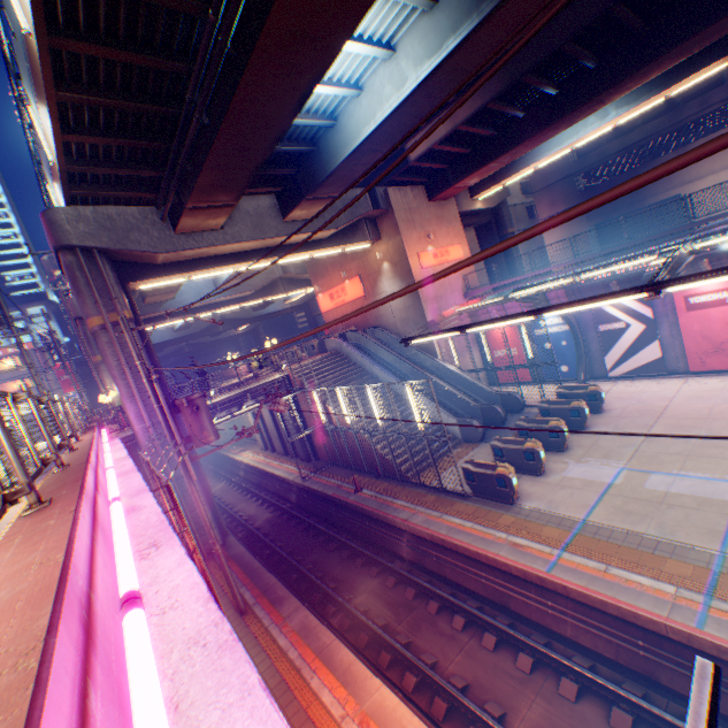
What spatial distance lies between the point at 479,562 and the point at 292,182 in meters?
17.6

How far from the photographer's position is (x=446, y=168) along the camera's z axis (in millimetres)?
23579

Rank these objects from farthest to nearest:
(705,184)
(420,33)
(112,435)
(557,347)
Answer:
1. (705,184)
2. (557,347)
3. (112,435)
4. (420,33)

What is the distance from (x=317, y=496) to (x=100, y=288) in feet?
45.8

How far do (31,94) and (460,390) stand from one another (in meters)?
22.4

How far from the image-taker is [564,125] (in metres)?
19.1

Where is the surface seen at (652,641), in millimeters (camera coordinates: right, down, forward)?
(6122, 5877, 7749)

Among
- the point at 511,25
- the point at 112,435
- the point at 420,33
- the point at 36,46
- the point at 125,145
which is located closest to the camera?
the point at 36,46

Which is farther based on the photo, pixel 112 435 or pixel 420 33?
pixel 112 435

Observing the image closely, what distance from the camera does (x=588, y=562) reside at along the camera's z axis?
9.44 m

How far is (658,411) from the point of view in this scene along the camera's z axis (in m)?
15.8

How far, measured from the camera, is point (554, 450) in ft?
50.2

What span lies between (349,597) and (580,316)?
18.8 metres

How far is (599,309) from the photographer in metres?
20.0

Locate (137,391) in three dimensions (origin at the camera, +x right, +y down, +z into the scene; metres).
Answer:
(-9.28, 1.13, 15.11)

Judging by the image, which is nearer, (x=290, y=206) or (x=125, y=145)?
(x=125, y=145)

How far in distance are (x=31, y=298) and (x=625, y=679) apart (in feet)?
315

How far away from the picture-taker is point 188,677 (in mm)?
1884

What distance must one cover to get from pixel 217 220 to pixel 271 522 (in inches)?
616

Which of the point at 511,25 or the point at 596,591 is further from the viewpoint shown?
the point at 511,25

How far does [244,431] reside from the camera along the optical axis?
1196cm

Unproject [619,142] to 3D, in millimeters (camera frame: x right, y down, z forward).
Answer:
(23113, -20095, 33295)

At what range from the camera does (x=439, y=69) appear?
35.3 feet
